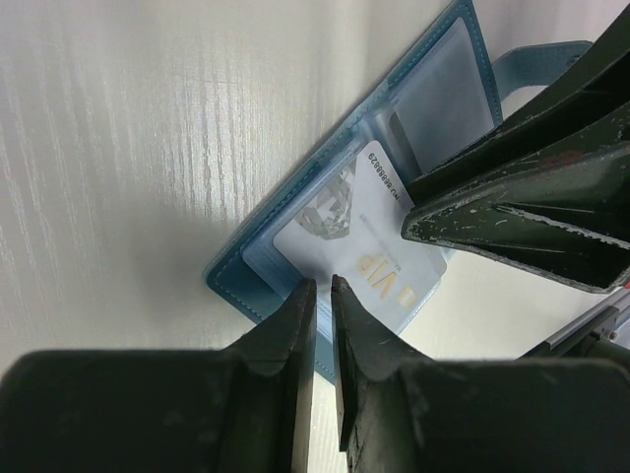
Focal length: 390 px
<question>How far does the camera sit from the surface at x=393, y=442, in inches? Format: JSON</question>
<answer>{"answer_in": 1.6}</answer>
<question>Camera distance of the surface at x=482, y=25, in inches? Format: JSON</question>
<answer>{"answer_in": 6.9}</answer>
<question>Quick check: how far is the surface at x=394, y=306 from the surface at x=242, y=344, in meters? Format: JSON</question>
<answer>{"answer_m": 0.111}</answer>
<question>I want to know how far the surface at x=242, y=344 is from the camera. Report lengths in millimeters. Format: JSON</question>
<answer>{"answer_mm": 84}</answer>
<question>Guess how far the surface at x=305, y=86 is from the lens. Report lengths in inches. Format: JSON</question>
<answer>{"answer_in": 5.1}</answer>
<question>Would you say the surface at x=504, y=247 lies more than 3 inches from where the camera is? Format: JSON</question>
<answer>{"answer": true}</answer>
